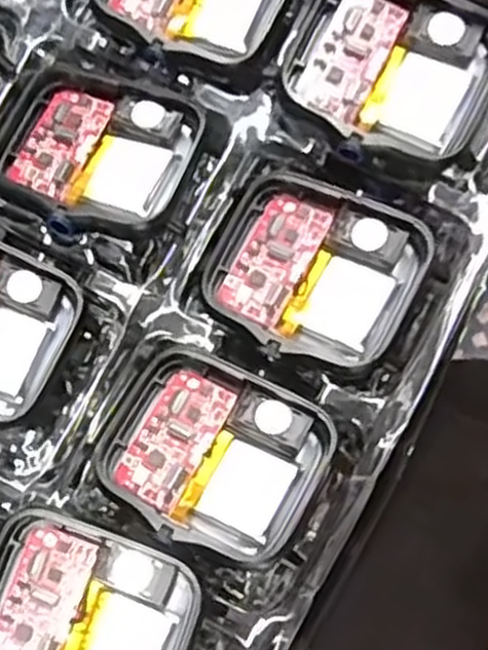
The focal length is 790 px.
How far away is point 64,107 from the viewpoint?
186 millimetres

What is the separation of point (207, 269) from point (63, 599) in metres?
0.078

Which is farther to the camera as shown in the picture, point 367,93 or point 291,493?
point 367,93

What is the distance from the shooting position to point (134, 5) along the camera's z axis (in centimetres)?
19.3

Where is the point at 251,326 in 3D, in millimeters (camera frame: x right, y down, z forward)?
(1, 1, 171)

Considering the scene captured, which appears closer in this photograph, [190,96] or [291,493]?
[291,493]

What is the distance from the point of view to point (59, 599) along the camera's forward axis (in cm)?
14.9

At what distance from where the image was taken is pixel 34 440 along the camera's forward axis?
168 millimetres

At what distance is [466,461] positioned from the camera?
1.017ft

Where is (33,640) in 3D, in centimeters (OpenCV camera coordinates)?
(-4.1, 6.2, 14.7)

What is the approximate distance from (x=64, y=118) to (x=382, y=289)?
0.081 m

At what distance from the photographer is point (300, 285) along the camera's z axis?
178 millimetres

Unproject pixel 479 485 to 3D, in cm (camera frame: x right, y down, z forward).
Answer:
(8.7, 6.1, 30.6)

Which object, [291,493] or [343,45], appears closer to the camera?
[291,493]

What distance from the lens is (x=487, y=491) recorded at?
307 mm

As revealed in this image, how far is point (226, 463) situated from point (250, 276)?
42mm

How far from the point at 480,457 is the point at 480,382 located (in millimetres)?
77

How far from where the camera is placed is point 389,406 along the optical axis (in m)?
0.180

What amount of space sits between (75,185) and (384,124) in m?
0.068

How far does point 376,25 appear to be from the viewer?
18.8 cm

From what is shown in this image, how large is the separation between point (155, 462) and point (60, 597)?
3.3 centimetres
